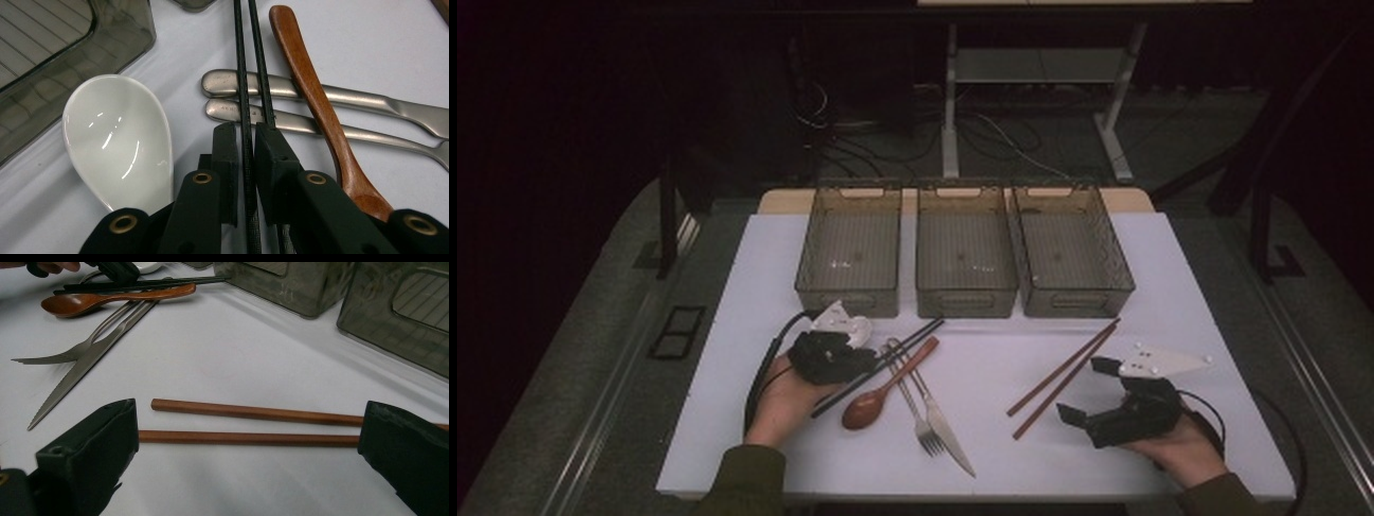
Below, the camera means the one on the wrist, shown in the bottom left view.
**The surface at (290,492) vs the surface at (109,440): how much deeper into the scene is the first?
A: 0.056 m
B: 0.115 m**
A

**The surface at (167,315) vs the surface at (397,332): how much deeper into the scene is the first?
A: 0.163 m
B: 0.044 m
C: 0.023 m
D: 0.085 m**
D

**The surface at (175,376) vs the surface at (195,425): how much deeper into the scene is the first?
A: 0.022 m
B: 0.032 m**
B

**Where along the depth axis is the surface at (414,334), counting from the camera?
A: 0.158 m
B: 0.083 m**
A

**From the camera, how far is the brown chopsticks at (249,439)?
A: 0.256 m
B: 0.452 m
C: 0.144 m
D: 0.082 m**
C

